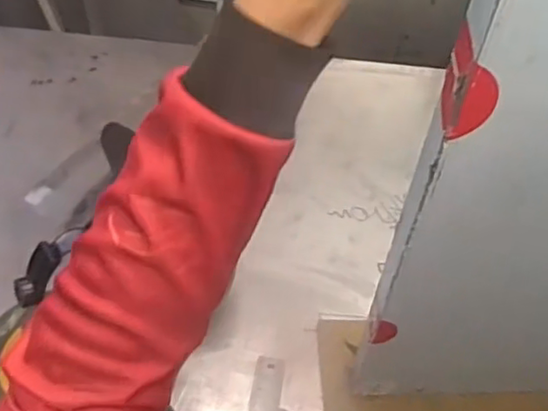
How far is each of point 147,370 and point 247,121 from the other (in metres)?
0.127

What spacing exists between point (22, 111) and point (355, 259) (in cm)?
66.9

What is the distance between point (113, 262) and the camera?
0.278 metres

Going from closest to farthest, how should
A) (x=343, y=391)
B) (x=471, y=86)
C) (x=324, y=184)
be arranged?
(x=471, y=86)
(x=343, y=391)
(x=324, y=184)

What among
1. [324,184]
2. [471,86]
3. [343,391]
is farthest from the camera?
[324,184]

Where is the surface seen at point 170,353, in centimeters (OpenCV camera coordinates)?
(-5.0, 7.2, 30.5)

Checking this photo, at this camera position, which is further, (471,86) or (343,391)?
(343,391)

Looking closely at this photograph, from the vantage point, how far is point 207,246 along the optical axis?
0.944 ft

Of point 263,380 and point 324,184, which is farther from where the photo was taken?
point 324,184

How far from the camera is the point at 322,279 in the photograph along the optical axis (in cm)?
93.8

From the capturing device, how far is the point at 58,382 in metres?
0.294

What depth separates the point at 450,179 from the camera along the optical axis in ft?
1.376

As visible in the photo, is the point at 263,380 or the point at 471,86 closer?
the point at 471,86

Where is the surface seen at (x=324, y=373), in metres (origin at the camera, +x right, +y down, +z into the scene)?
(0.070, 0.229, 0.841)

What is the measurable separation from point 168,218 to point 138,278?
0.031 m

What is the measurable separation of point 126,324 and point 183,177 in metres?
0.077

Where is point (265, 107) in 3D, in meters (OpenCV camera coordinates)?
(-0.003, -0.044, 0.281)

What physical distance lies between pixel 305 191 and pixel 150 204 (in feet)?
2.589

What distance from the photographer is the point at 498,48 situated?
321mm

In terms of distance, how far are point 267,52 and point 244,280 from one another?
2.288 ft

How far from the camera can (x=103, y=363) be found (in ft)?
0.962

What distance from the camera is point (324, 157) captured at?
110.9 centimetres

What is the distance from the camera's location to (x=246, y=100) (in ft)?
0.910
